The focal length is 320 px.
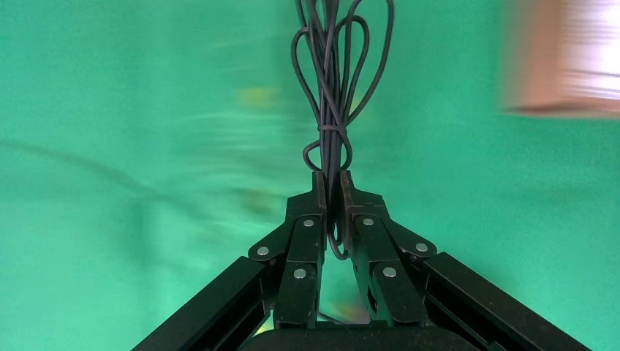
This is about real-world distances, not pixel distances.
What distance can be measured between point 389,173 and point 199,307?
0.171 metres

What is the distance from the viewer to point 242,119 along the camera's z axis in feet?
0.627

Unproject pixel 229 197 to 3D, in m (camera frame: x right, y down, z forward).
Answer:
(-0.050, 0.011, 0.195)

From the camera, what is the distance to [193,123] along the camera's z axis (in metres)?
0.184

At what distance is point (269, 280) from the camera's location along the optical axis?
0.096 metres

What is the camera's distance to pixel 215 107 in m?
0.186

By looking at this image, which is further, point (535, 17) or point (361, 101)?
point (535, 17)

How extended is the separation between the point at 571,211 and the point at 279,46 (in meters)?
0.283

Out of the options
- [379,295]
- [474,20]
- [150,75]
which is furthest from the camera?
[474,20]

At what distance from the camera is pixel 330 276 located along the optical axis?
0.717ft

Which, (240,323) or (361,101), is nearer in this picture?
(240,323)

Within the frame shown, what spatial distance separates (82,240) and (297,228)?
0.454 ft

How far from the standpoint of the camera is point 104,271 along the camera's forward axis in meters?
0.180

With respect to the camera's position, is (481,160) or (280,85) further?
(481,160)

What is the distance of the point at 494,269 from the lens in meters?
0.260

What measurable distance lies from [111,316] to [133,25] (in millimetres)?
164

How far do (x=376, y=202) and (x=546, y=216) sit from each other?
0.732ft

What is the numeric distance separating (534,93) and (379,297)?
0.820ft

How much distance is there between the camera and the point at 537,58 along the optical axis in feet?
0.809

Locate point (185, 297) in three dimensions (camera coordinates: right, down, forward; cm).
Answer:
(-7.8, 7.3, 19.5)

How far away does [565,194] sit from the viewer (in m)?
0.272

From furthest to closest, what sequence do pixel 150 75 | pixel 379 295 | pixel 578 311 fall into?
pixel 578 311, pixel 150 75, pixel 379 295

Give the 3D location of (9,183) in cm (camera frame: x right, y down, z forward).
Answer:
(-15.5, 0.2, 16.2)
